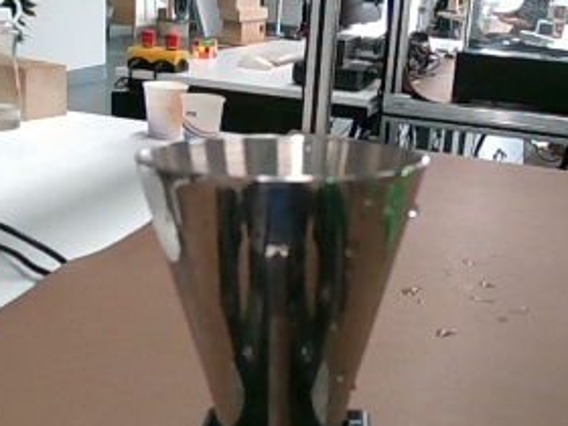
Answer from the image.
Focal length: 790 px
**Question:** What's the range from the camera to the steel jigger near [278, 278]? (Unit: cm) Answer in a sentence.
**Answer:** The z-distance from the camera to the steel jigger near [278, 278] is 10.9 cm.

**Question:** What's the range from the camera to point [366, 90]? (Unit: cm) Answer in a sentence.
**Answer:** The z-distance from the camera to point [366, 90] is 206.1 cm.

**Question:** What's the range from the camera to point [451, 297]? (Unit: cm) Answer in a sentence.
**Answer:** The z-distance from the camera to point [451, 297] is 72.1 cm.

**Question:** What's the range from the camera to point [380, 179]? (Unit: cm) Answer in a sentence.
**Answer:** The z-distance from the camera to point [380, 179] is 10.7 cm.

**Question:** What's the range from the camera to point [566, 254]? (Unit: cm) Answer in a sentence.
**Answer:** The z-distance from the camera to point [566, 254] is 85.4 cm.

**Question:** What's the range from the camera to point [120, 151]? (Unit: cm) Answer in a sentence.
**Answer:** The z-distance from the camera to point [120, 151] is 122.0 cm.

